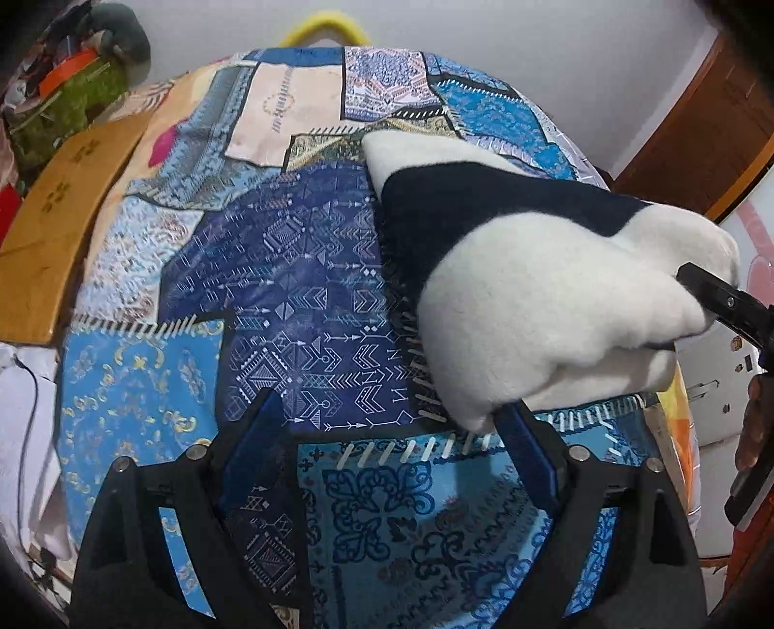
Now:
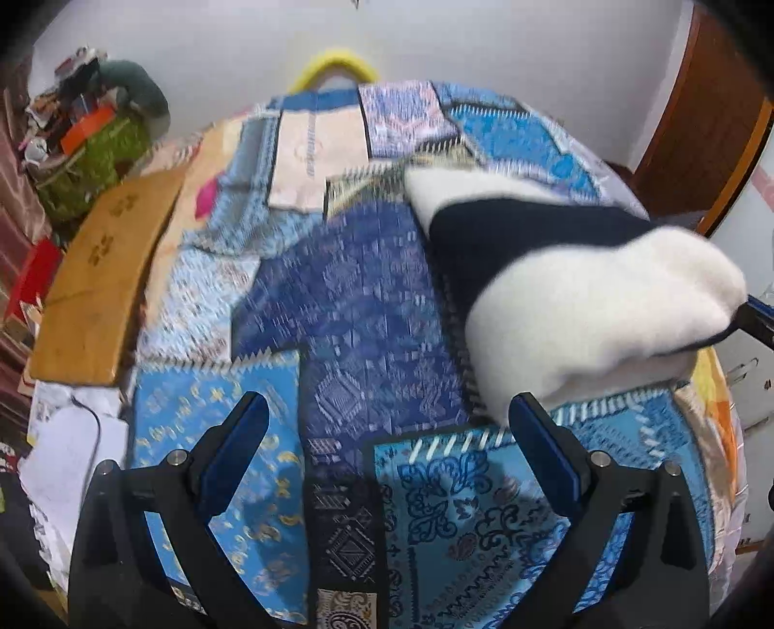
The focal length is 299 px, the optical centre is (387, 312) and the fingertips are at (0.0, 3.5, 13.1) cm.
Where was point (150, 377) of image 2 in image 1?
[77, 338]
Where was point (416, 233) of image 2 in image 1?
[372, 196]
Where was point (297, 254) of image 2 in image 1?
[241, 208]
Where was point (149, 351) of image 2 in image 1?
[78, 308]
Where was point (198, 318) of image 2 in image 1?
[129, 274]
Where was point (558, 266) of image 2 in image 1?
[535, 237]
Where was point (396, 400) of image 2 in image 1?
[329, 390]
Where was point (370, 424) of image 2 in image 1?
[295, 416]
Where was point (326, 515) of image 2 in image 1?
[243, 516]
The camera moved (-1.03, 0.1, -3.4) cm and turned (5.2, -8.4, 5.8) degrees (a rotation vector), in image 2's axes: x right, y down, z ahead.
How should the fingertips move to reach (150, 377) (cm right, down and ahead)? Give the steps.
In image 1: (77, 338)
Lens distortion: too large to triangulate
Depth ≈ 21.4 cm
Right of the camera ≈ -22.7 cm
Down from the camera ≈ 6.2 cm
From the fingertips = (right, down, depth) - fingertips = (-22.7, 6.2, 21.4) - (0.0, 3.5, 13.1) = (-22.7, 2.7, 8.3) cm
Would closing now pinch that exact spot? no
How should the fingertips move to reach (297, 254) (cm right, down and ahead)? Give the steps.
In image 1: (241, 208)
Lens distortion: too large to triangulate
Depth ≈ 28.4 cm
Right of the camera ≈ -9.0 cm
Down from the camera ≈ -5.8 cm
From the fingertips = (right, down, depth) - fingertips = (-9.0, -5.8, 28.4) - (0.0, 3.5, 13.1) = (-9.0, -9.3, 15.3) cm
Would closing now pinch that exact spot? no
